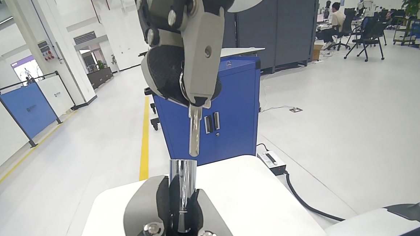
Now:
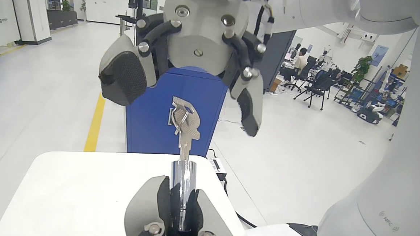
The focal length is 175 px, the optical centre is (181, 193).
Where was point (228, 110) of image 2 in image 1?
[269, 97]
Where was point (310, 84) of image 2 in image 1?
[358, 36]
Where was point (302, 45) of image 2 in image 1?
[332, 1]
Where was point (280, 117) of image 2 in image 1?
[335, 83]
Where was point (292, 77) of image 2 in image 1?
[334, 37]
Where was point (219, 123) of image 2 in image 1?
[263, 113]
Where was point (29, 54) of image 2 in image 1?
[83, 114]
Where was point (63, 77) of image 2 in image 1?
[112, 124]
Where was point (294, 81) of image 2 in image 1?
[338, 39]
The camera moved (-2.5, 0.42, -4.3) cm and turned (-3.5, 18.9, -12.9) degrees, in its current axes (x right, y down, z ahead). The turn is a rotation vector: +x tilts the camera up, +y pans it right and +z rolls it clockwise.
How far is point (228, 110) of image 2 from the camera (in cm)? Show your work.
Same point in image 1: (269, 97)
Lens distortion: small
With the camera's turn undone = (269, 97) rotated by (3.5, -18.9, 12.9) degrees = (225, 109)
Disparity in x = 225 − 228 = -3 px, too small to triangulate
Depth by eye ≈ 307.3 cm
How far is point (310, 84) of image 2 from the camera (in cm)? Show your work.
Same point in image 1: (358, 36)
Lens distortion: too large to triangulate
Depth by eye ≈ 472.8 cm
